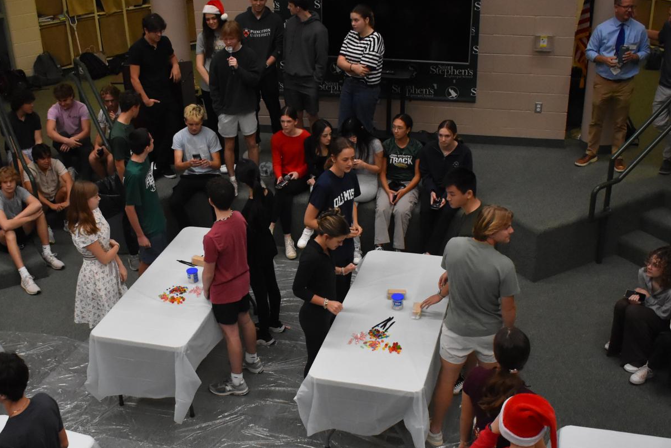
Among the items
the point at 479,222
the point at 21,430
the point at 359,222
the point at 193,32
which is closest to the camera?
the point at 21,430

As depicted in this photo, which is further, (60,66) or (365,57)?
(60,66)

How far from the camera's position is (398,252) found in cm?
659

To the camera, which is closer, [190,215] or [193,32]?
[190,215]

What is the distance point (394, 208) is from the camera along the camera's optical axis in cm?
752

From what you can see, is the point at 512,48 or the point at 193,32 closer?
the point at 512,48

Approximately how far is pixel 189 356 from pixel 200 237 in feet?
4.82

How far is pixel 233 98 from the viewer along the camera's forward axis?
8075mm

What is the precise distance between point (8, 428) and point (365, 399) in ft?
6.99

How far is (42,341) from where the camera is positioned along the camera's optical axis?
6.72 m

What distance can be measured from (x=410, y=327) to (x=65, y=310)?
313cm

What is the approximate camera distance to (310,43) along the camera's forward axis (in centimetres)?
833

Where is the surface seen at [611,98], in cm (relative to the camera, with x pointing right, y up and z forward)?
(251, 113, 843)

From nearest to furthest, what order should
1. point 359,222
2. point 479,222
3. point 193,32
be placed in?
point 479,222
point 359,222
point 193,32

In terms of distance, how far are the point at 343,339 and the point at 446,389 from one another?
0.69 metres

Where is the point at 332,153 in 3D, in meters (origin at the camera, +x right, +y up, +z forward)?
(-0.03, 0.49, 6.24)

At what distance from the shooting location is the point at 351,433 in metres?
5.42

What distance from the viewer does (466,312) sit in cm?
499

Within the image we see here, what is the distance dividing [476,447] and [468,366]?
160cm

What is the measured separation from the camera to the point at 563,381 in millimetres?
6144

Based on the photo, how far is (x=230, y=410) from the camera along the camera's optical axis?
583cm

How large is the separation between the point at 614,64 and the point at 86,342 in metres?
5.14

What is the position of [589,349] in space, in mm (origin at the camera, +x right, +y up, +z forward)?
(1817, -905, 6511)
